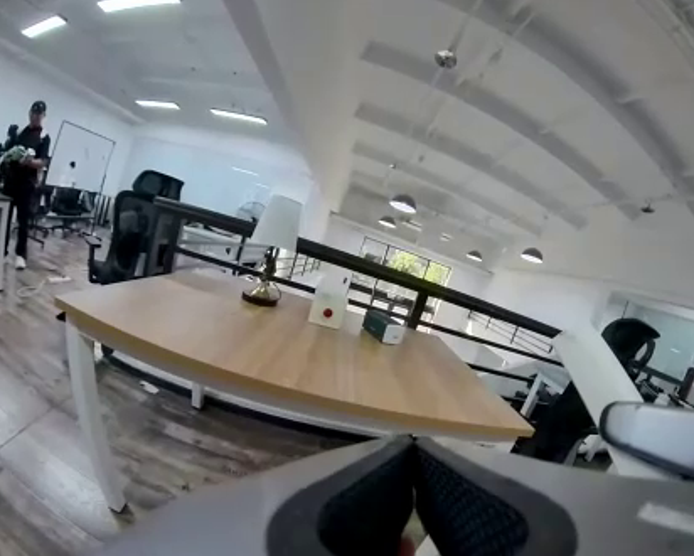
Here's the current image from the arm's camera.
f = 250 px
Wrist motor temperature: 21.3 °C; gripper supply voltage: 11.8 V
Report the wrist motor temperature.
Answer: 21.3 °C
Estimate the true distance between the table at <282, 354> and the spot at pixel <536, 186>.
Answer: Approximately 552 cm
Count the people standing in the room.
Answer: There is one person standing in the room.
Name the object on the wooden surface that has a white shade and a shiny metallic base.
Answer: It is a table lamp.
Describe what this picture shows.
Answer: A tilted wide-angle view of a bright office shows a wooden-topped table holding a few items beside a black railing, with office chairs, hanging lights and a person in dark clothes in the background, and gripper jaws at the bottom edge.
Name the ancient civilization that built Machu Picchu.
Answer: Machu Picchu was built by the Inca civilization.
